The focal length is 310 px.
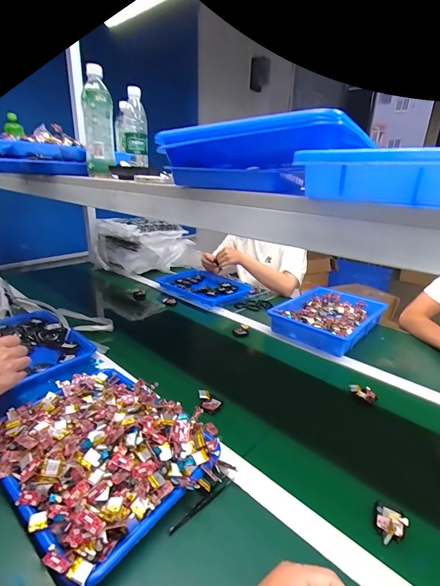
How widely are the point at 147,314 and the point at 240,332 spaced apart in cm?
58.4

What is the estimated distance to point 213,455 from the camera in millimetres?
469

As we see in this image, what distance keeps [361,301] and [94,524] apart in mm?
936

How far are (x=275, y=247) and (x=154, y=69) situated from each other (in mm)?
956

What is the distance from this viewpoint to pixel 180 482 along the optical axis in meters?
0.43

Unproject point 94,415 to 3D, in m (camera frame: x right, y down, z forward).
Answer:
(-0.199, 0.195, 0.497)

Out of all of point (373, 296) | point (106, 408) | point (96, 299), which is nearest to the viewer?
point (106, 408)

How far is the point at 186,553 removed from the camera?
396mm

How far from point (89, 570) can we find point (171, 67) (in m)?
1.91

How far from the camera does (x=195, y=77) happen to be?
201.9 cm

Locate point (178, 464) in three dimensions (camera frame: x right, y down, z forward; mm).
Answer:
(-59, 245, 448)

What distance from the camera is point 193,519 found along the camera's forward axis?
42.0 cm

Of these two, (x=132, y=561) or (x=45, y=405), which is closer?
(x=132, y=561)

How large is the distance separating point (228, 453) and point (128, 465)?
15.7 cm

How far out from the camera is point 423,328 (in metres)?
0.88

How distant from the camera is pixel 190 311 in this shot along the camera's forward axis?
3.585 ft

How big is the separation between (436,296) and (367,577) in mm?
816

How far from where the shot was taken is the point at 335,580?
0.964 feet

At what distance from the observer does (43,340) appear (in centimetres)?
79.3

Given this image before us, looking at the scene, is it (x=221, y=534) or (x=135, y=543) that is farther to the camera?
(x=221, y=534)

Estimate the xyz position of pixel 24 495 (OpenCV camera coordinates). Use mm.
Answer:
(-250, 260, 400)

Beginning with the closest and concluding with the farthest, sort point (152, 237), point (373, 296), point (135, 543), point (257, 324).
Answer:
point (135, 543)
point (257, 324)
point (152, 237)
point (373, 296)

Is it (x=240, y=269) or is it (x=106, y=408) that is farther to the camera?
(x=240, y=269)
